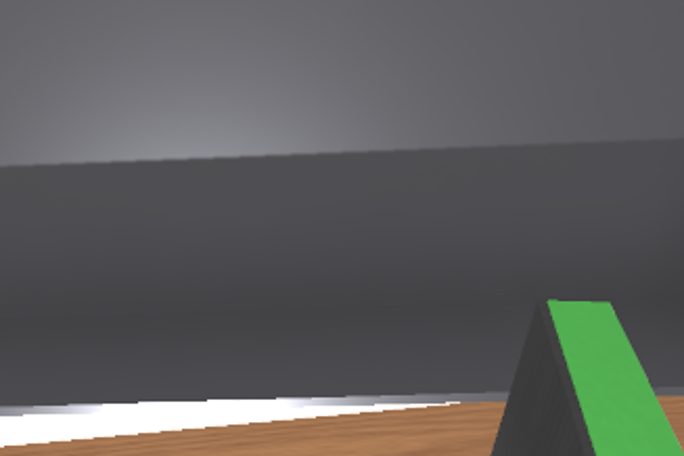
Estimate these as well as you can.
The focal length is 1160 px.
(1) How long is a straight line from the fingertips to the surface at x=480, y=183?
Solution: Around 24.2 cm.
(2) Should the hand be moved left or right to match up with the surface at x=379, y=352?
Solution: Right.
(3) What advance is still needed to bring the fingertips level with the surface at x=379, y=352?
Solution: Around 17.3 cm.
(4) Looking at the gripper, is the surface at x=436, y=281 off to its left or its right?
Solution: Right.
